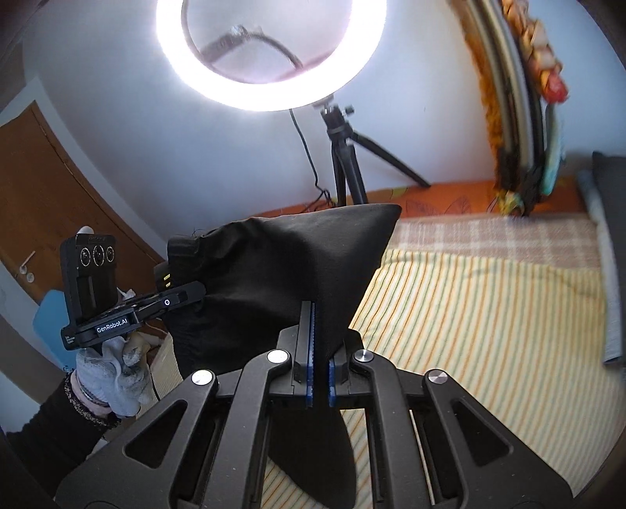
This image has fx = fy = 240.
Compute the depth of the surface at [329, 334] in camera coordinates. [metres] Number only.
0.086
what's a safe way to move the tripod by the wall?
lift it gently, minding the cable
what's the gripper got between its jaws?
a piece of black fabric
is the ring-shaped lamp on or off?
the ring lamp is on.
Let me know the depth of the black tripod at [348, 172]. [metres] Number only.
0.282
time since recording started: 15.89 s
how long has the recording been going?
15.89 s
